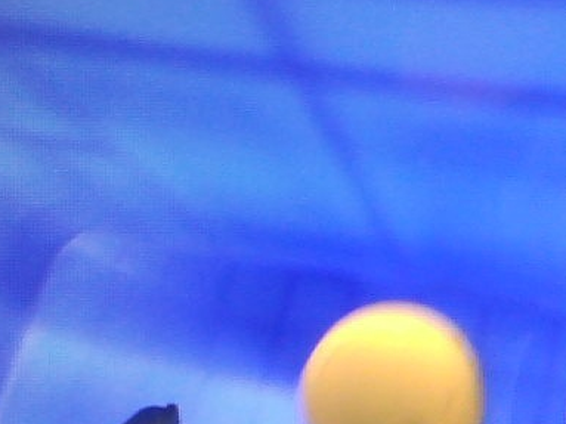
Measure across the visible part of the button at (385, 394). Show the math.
Real size ≈ 3.6 cm
Edges: (300, 394), (483, 394)
Apparent size = 483 - 300 = 183 px
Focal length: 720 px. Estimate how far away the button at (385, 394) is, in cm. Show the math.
Depth = focal length · real size / apparent size = 720 · 3.6 / 183 = 14.2 cm
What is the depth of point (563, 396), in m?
0.204
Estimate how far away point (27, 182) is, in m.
0.213
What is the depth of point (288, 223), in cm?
20.0
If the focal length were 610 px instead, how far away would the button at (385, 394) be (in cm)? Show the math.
Depth = focal length · real size / apparent size = 610 · 3.6 / 183 = 12.0 cm
